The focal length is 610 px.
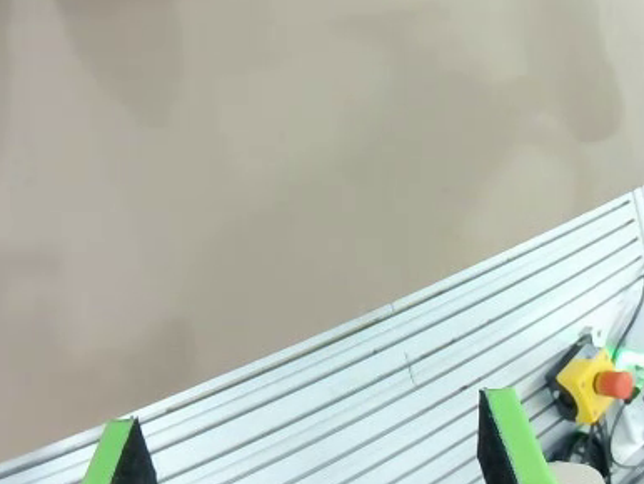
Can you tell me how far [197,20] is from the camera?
0.420 m

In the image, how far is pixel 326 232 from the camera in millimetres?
463

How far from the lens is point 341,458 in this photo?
0.618 meters

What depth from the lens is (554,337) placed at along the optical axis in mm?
768

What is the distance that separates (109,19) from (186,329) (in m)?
0.226

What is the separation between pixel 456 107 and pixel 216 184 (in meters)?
0.236

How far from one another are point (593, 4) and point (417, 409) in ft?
1.715

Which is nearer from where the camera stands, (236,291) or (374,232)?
(236,291)

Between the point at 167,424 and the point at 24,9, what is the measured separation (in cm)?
38.1

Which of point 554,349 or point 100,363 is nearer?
point 100,363

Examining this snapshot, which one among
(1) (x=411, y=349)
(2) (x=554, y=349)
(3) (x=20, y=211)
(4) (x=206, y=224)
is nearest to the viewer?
(3) (x=20, y=211)

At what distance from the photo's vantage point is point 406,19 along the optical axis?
0.506 m

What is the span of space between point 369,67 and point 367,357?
1.003 ft

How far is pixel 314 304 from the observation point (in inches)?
17.94

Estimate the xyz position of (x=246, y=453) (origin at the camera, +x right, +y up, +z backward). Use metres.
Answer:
(-0.074, -0.208, -0.571)

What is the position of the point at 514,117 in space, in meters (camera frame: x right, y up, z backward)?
(0.188, 0.121, -0.563)

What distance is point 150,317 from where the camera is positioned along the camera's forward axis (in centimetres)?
39.9

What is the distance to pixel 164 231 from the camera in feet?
1.330

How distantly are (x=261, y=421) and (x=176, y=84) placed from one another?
1.106ft

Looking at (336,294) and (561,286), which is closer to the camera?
(336,294)

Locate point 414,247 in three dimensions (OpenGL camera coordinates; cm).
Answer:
(7.7, -0.5, -50.1)

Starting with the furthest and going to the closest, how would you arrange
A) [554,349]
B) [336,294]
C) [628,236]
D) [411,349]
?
1. [628,236]
2. [554,349]
3. [411,349]
4. [336,294]

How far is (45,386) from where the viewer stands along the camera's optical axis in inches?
14.32
